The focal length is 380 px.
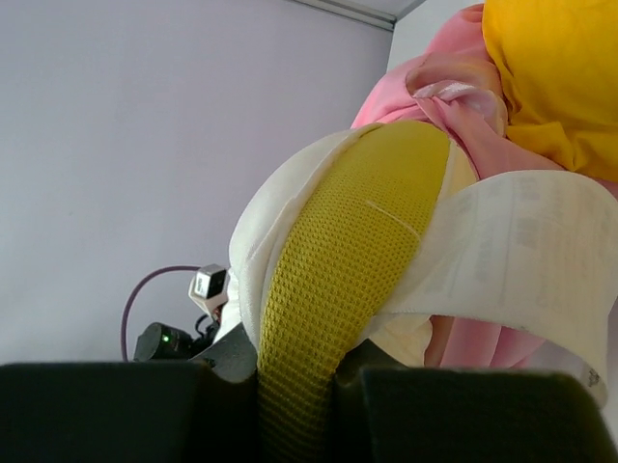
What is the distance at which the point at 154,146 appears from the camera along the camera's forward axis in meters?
0.856

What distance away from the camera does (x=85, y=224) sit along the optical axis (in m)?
0.850

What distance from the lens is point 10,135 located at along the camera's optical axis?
78.1 cm

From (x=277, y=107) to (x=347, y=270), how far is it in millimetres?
880

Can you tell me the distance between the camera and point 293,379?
7.6 centimetres

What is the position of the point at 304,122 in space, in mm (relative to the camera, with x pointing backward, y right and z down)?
(-928, -10, -274)

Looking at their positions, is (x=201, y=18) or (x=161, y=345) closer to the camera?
(x=161, y=345)

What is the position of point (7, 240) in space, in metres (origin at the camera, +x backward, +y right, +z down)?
(-0.817, -0.659, 0.013)

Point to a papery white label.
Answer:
(526, 246)

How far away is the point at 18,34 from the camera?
0.753 m

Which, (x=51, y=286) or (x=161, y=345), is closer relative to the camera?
(x=161, y=345)

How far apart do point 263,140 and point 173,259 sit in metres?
0.362

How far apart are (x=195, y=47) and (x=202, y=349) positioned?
2.167 feet

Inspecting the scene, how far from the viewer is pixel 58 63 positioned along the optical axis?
779mm

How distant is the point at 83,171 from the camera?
829mm

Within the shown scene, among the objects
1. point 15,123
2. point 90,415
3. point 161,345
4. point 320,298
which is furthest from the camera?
point 15,123

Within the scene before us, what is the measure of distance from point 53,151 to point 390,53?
2.568ft

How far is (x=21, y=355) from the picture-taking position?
869 mm
